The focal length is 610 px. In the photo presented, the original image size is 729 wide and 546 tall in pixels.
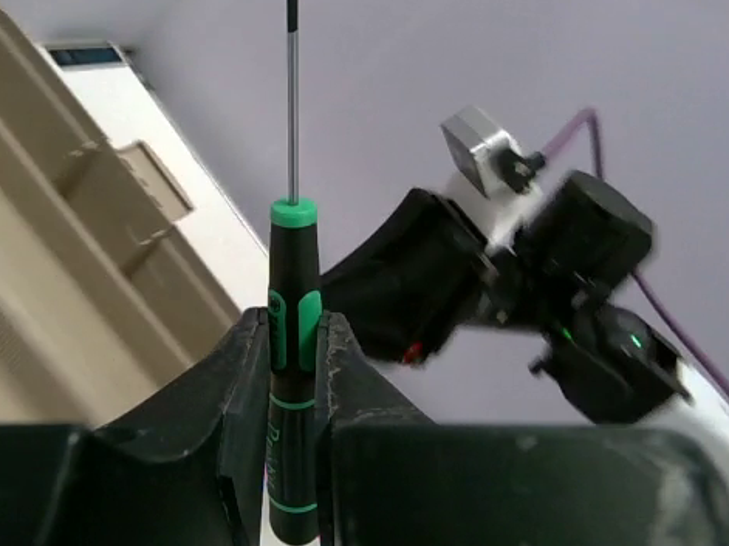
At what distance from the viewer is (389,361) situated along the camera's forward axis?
1.292 ft

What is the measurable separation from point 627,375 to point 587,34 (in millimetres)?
394

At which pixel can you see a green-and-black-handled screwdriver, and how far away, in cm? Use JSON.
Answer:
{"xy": [294, 345], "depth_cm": 13.3}

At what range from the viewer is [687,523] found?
33 mm

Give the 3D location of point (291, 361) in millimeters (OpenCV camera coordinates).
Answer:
(-16, 19, 134)

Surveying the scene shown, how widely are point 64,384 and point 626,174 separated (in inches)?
22.68

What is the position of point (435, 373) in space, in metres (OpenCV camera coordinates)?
(0.096, 0.137, 0.842)

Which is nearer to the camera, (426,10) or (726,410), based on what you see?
(726,410)

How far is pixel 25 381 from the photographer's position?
0.367 m

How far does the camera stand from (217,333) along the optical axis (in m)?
0.574

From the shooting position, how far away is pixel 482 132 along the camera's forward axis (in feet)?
1.152

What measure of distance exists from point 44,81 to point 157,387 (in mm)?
315

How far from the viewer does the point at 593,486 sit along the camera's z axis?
0.034 metres

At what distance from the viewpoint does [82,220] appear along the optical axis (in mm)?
575

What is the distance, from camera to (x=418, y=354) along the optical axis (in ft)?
1.279

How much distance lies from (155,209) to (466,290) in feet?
1.026

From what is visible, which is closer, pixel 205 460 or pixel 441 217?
pixel 205 460

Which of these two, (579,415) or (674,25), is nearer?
(674,25)
